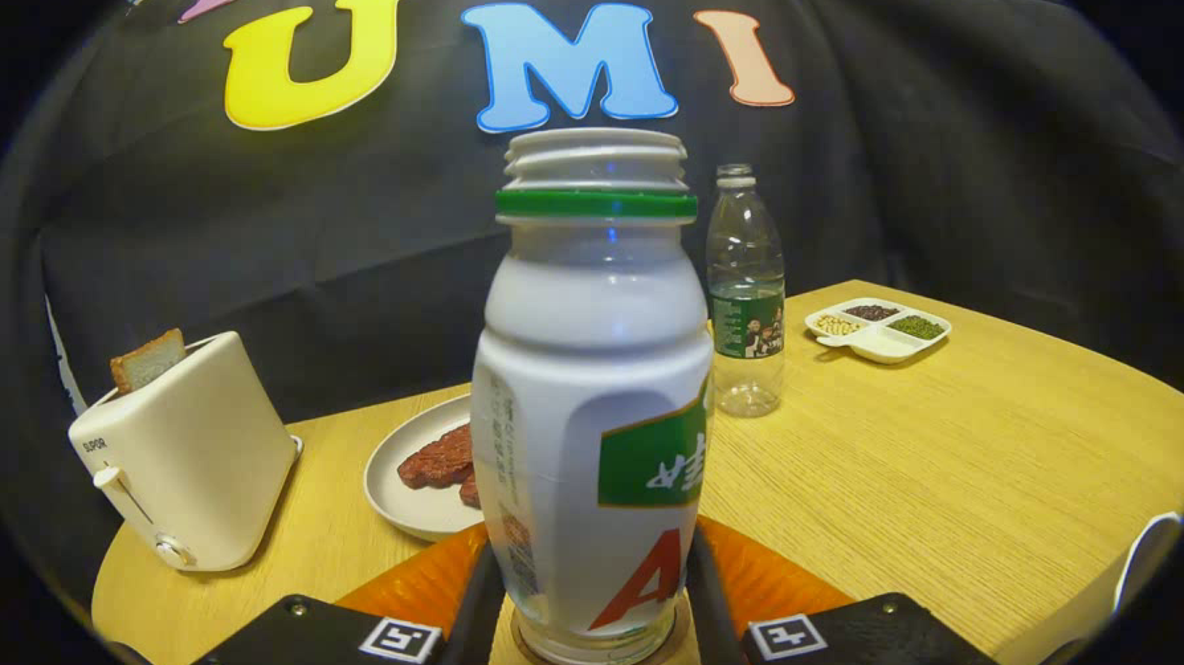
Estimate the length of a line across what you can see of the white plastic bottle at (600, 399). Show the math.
True size ≈ 4.7 cm
Edge pixels: (473, 392), (706, 405)
Size in the image = √((706 − 473)² + (405 − 392)²) = 233 px
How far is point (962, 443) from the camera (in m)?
0.231
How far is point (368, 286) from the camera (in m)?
0.493
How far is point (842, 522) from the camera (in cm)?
20.4
